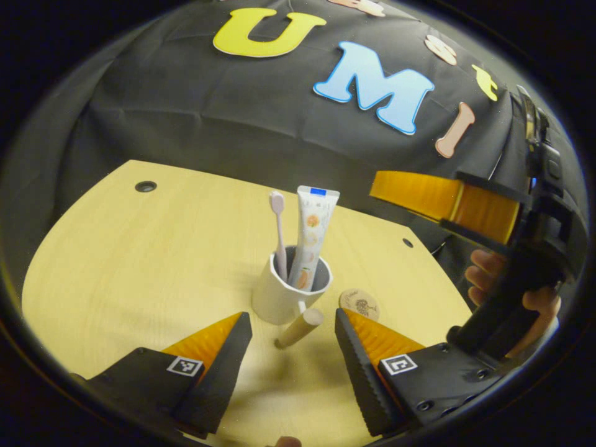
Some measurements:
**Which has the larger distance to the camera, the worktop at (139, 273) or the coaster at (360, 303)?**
coaster

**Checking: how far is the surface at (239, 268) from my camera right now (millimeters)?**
341

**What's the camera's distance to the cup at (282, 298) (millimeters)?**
216

